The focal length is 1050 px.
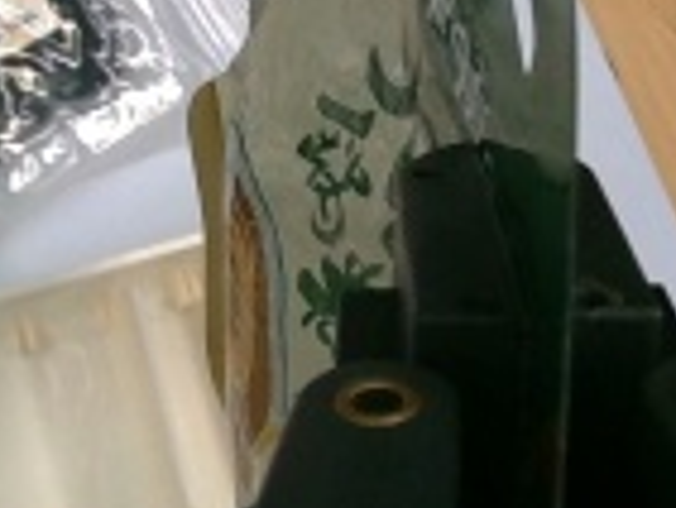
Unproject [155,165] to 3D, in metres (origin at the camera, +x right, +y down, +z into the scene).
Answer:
(-0.059, -0.030, 0.347)

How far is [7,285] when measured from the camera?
0.32 metres

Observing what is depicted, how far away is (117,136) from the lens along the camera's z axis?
343mm

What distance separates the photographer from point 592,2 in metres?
0.43

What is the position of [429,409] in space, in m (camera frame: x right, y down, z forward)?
(0.006, 0.010, 0.070)

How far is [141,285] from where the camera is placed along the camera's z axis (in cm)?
31.1

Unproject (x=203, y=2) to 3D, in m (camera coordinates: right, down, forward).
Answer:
(-0.046, -0.088, 0.360)

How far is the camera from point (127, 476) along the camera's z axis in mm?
320

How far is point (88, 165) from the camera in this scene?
33.9 centimetres

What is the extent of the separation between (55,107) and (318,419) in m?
0.28

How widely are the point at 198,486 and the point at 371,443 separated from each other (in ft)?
0.88

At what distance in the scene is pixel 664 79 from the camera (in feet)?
1.43

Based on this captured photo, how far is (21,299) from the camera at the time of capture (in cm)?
27.9

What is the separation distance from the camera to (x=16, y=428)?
1.028ft

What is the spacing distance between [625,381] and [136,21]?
29.5cm
